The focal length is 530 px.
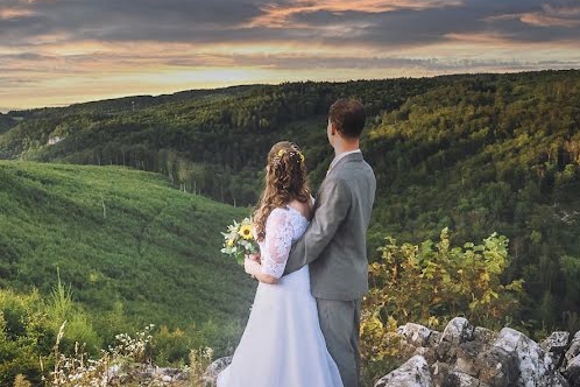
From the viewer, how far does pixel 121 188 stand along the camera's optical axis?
72.2m

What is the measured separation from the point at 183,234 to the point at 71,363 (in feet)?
182

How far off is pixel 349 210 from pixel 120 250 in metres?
44.3

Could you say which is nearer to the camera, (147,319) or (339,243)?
(339,243)

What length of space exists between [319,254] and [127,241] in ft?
157

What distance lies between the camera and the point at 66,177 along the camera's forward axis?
66890 millimetres

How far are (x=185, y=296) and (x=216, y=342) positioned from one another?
992 inches

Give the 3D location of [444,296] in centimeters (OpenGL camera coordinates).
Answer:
(250, -171, -871)

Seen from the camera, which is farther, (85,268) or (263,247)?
(85,268)

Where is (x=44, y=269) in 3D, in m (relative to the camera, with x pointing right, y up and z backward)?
(-14.72, -4.61, -30.36)

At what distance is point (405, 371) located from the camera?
449 centimetres

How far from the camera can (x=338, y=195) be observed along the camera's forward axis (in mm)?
4529

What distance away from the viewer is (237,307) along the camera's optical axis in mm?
43114

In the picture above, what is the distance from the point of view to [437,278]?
875 cm

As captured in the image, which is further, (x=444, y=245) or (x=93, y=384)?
(x=444, y=245)

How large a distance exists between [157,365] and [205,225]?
196 feet

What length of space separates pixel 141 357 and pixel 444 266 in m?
5.51

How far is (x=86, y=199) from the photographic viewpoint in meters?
56.5

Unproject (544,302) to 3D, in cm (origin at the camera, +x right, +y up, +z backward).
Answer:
(2924, -1275, -6235)

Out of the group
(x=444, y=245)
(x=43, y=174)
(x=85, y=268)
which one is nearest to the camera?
(x=444, y=245)

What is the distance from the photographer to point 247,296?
48.3 m

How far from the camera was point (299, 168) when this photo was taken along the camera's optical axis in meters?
4.89

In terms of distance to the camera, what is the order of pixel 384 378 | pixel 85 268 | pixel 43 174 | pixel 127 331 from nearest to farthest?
pixel 384 378 < pixel 127 331 < pixel 85 268 < pixel 43 174
